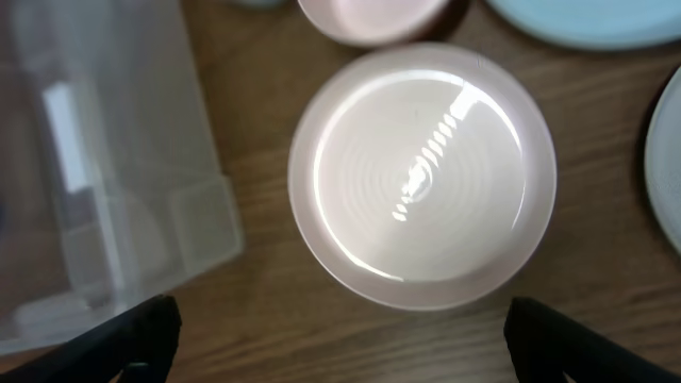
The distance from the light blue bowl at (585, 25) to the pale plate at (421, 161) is 13.4 cm.
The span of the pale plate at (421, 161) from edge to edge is 19.4 cm.
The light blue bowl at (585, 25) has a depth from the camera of 22.0 cm.
